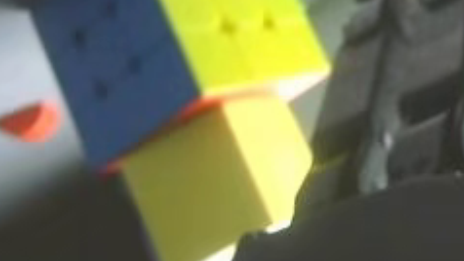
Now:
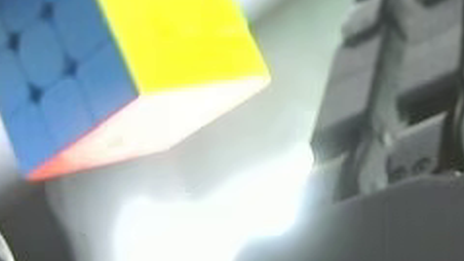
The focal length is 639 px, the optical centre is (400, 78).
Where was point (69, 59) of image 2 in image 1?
[132, 56]
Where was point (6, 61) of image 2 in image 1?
[73, 57]
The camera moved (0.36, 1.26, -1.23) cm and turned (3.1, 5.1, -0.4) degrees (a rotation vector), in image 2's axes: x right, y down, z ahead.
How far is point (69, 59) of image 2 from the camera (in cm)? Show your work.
Same point in image 1: (132, 56)
Lens distortion: small
Corrected for the turn = (132, 56) rotated by (-3.1, -5.1, 0.4) degrees = (63, 88)
Disparity in y = 88 - 59 = 29 px
Pixels from centre = 88 - 78 = 10 px
Depth = (focal length · move down - pixels from centre · move ahead) / disparity = (639 · 1.26 - 10 · (-1.23)) / 29 = (805.14 - (-12.3)) / 29 = 817.44 / 29 = 28.2 cm
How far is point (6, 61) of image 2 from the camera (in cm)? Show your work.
Same point in image 1: (73, 57)
Lens distortion: small
Corrected for the turn = (73, 57) rotated by (-3.1, -5.1, 0.4) degrees = (-2, 89)
Disparity in y = 89 - 61 = 28 px
Pixels from centre = 89 - 78 = 11 px
Depth = (focal length · move down - pixels from centre · move ahead) / disparity = (639 · 1.26 - 11 · (-1.23)) / 28 = (805.14 - (-13.53)) / 28 = 818.67 / 28 = 29.2 cm
